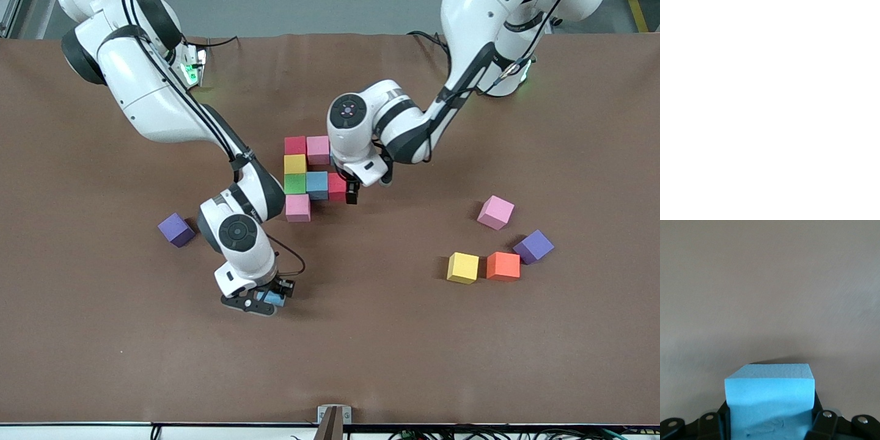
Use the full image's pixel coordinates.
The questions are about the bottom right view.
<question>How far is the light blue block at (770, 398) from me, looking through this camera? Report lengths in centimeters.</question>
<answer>Roughly 12.1 centimeters.</answer>
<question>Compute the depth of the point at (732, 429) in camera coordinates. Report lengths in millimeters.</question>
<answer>Roughly 125 millimeters.</answer>
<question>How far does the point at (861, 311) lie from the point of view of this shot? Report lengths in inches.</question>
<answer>Roughly 6.8 inches.</answer>
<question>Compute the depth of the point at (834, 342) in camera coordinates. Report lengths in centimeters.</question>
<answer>Roughly 17.6 centimeters.</answer>
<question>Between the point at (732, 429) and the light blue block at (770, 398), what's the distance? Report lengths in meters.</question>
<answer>Roughly 0.033 meters.</answer>
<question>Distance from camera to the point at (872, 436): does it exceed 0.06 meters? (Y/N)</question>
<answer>Y.</answer>
